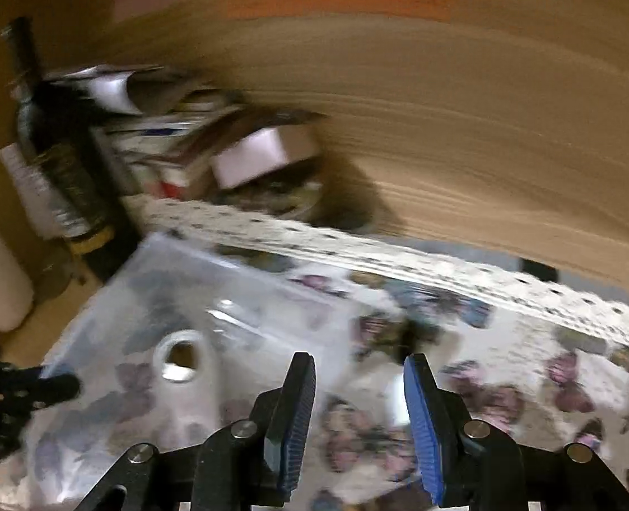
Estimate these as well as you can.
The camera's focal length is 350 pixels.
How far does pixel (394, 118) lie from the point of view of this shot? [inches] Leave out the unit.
11.2
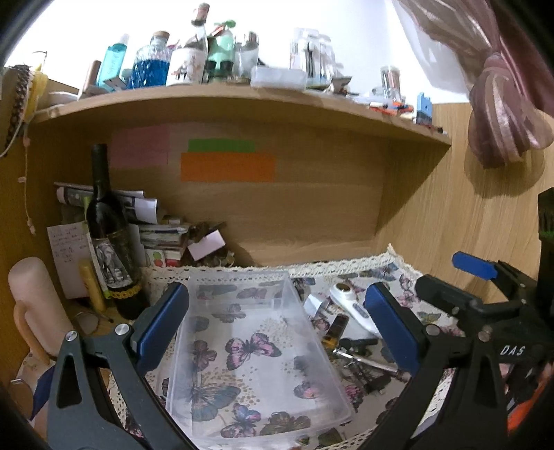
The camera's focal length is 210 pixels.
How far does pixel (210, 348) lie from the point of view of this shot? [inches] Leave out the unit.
10.1
